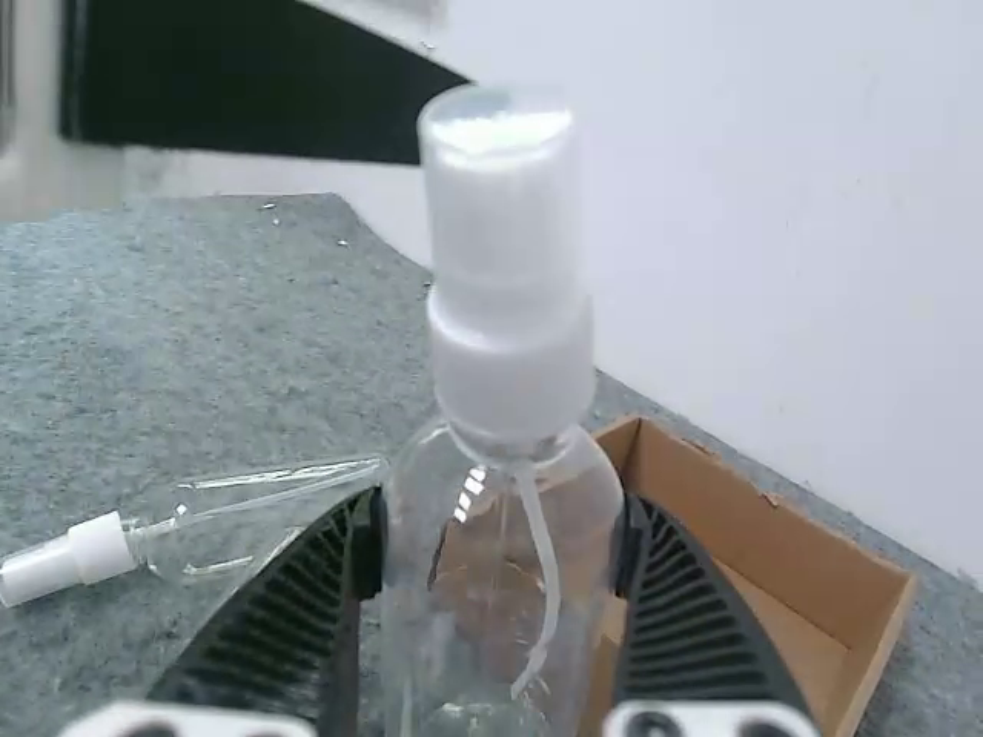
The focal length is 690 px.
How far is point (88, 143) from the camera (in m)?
0.08
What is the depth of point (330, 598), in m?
0.10
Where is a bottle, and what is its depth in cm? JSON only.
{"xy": [220, 525], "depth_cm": 30.9}
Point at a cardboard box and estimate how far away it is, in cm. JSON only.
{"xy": [831, 602], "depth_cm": 34.5}
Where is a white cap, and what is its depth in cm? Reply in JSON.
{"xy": [89, 553], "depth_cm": 25.5}
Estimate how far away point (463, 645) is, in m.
0.13
